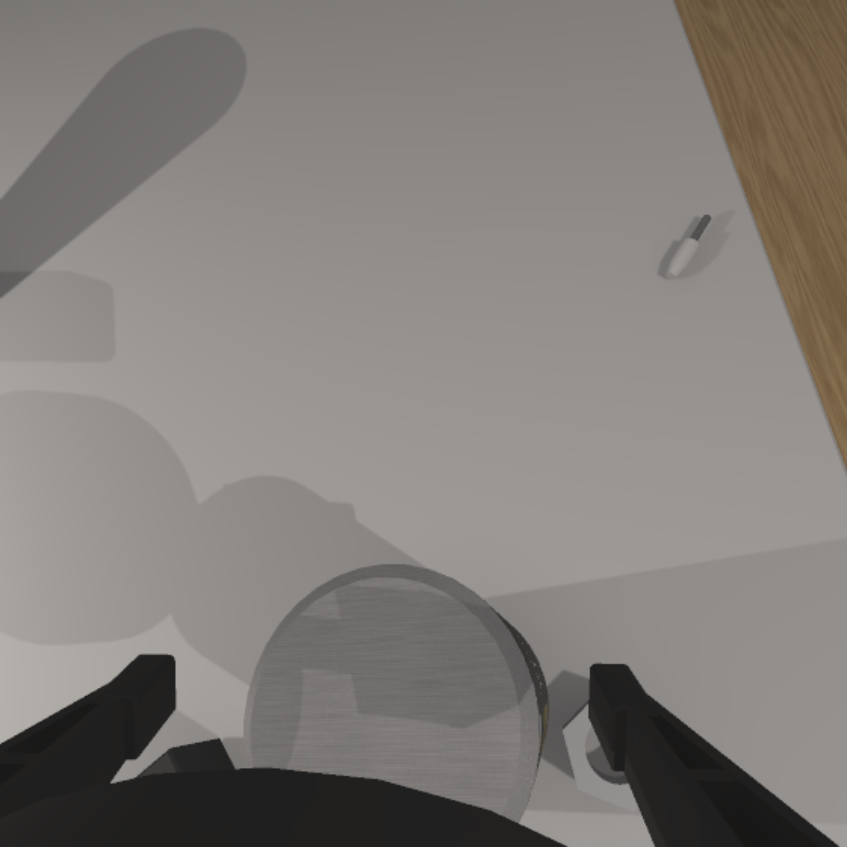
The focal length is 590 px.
Verify: TCP axis passes within 0.99 inches of the can. Answer yes or no.
Yes

Which way should I jog the tool to line it up with the nut, left or right? Reply in plain English.
Right, judging by the image.

What's the depth to the plug? Measure in inches. No need to be exact. Reply in plain English.
11 inches, roughly.

